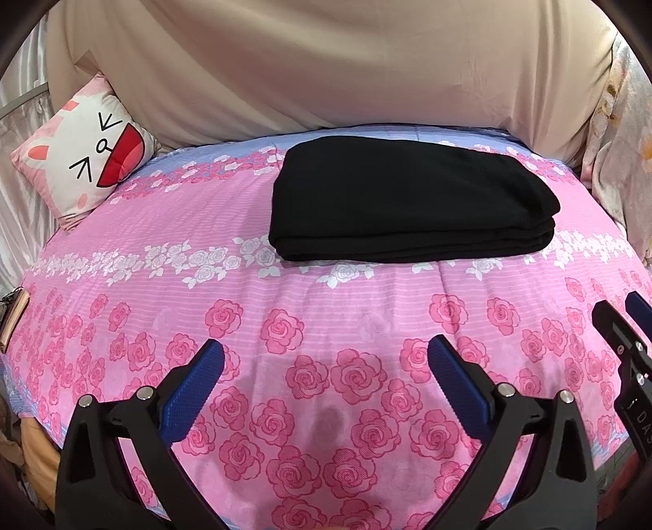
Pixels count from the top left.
The extra depth of the black pants located at (408,204) over point (271,396) is 62 millimetres.
The depth of the rose-printed bedspread located at (285,298) is 208 millimetres.
Of point (464,343) and point (190,76), the one with the larger depth is point (190,76).
Point (516,300) lies at roughly 181 millimetres from the camera.
The camera sees point (325,325) at a depth of 187 millimetres.
The range from the camera to point (221,334) is 186 millimetres.
The camera is separated from point (487,204) by 207 millimetres.
